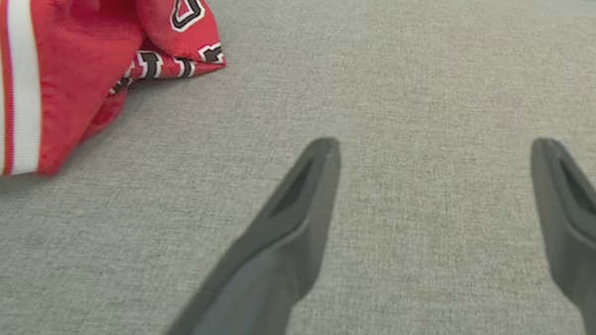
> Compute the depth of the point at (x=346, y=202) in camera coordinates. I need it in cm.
22.3 cm
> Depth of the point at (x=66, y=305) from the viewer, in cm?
20.5 cm
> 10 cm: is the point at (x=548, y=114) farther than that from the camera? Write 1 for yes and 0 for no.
1
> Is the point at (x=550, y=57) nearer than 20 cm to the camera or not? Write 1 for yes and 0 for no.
0
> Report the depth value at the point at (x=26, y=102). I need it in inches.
9.1 in
